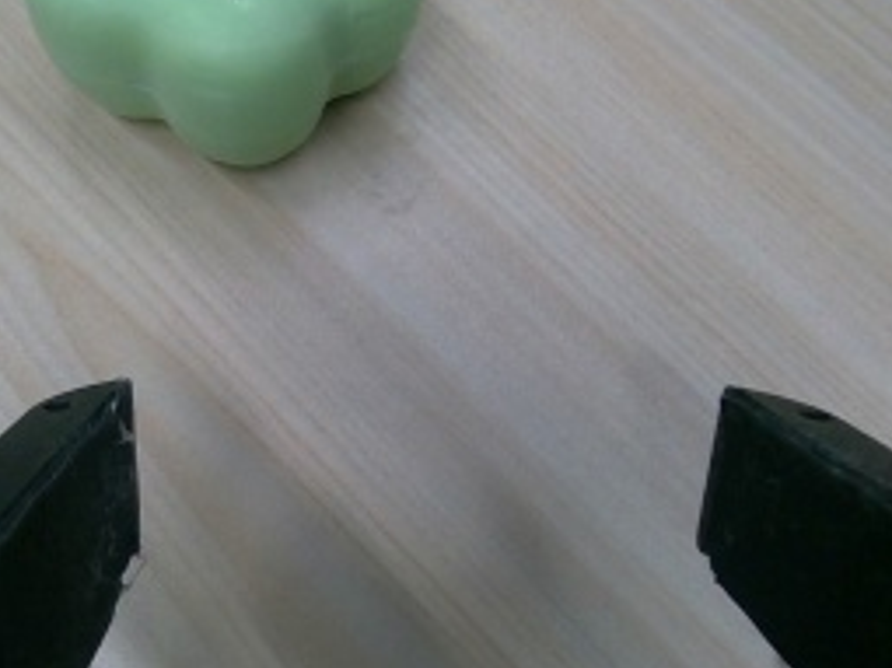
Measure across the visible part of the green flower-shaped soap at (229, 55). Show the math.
True size ≈ 5.9 cm
Edges: (50, 55), (400, 55)
Size in the image = 400 − 50 = 350 px
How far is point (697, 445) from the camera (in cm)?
13.7
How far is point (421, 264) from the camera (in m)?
0.142
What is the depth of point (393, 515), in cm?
13.0
